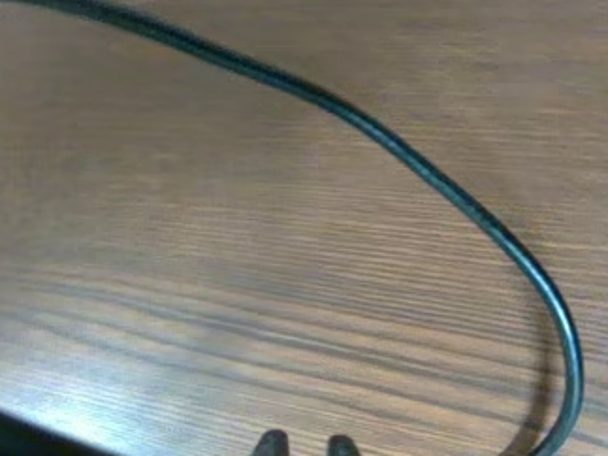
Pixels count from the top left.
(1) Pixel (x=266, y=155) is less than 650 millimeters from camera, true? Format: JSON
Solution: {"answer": true}
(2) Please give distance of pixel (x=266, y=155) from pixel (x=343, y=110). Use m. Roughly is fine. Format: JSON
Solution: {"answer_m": 0.04}
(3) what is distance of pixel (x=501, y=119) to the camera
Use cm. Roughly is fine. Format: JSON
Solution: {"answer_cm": 23}
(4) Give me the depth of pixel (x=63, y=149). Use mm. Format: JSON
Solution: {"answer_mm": 306}
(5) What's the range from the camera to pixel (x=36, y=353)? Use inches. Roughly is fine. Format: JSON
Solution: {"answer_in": 12}
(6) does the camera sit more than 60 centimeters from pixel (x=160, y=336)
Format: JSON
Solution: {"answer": false}
